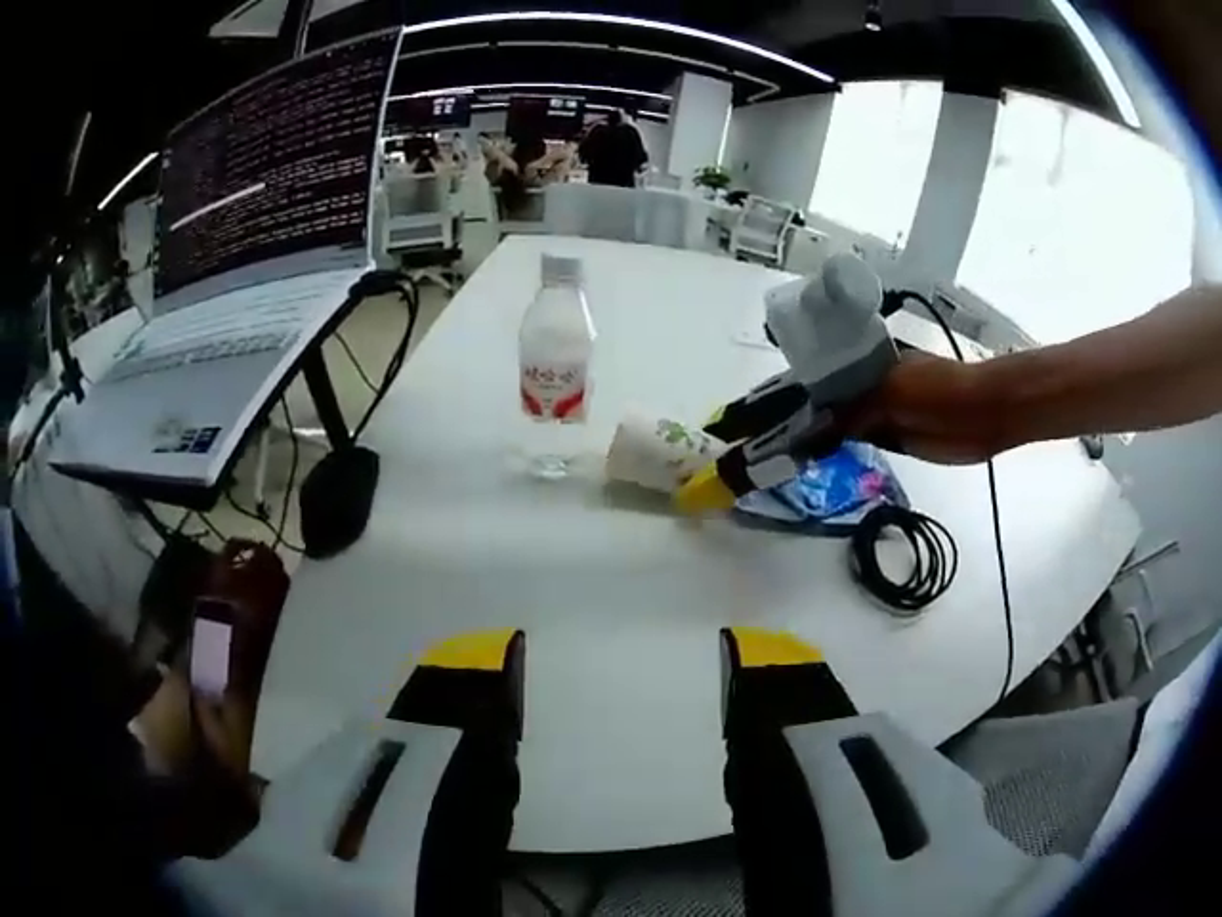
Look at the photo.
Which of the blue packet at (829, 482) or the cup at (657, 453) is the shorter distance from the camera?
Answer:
The cup is closer.
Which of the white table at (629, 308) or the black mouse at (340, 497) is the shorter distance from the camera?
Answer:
The black mouse is closer.
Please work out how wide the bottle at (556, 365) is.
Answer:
Close to 4.5 centimetres.
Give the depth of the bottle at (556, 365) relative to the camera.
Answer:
Estimated at 25.1 centimetres.
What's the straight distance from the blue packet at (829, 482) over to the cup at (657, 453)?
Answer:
Best guess: 17.7 centimetres.
